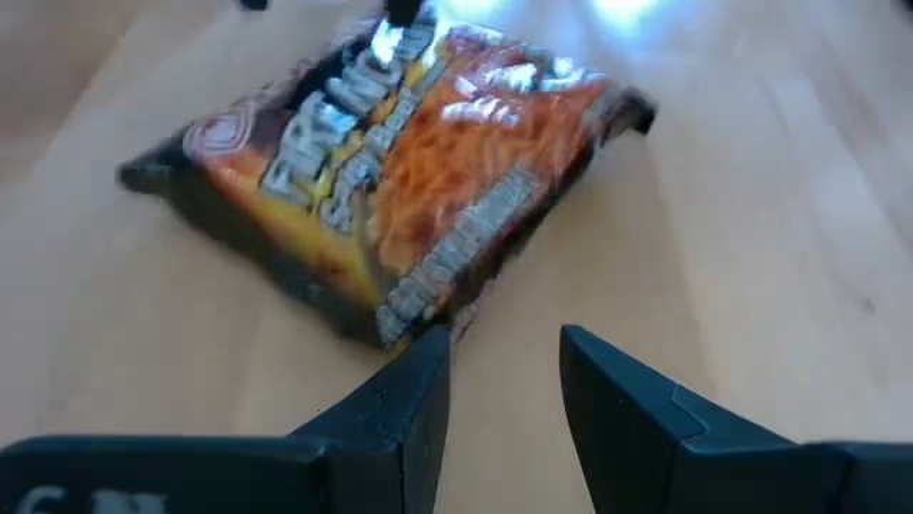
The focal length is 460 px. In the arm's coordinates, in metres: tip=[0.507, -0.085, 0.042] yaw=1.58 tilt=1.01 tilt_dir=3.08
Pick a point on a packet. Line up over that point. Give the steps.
Packet: at (378, 176)
Where the gripper would land: (482, 398)
Error right in the picture ≈ -0.035 m
Error up in the picture ≈ 0.049 m
Picture right, in the arm's axes = (cos(yaw), sin(yaw)) = (cos(1.58), sin(1.58)) = (-0.009, 1.000)
Picture up, in the arm's axes = (-sin(yaw), cos(yaw)) = (-1.000, -0.009)
Move = error right × picture right + error up × picture up = -0.035 × (-0.009, 1.000) + 0.049 × (-1.000, -0.009) = (-0.049, -0.035) m
Target = tip + move = (0.507, -0.085) + (-0.049, -0.035) = (0.458, -0.120) m
Distance to move = √((-0.049)² + (-0.035)²) = 0.060 m
Already lined up (within 0.02 m)? 0.060 ≥ 0.02, so no
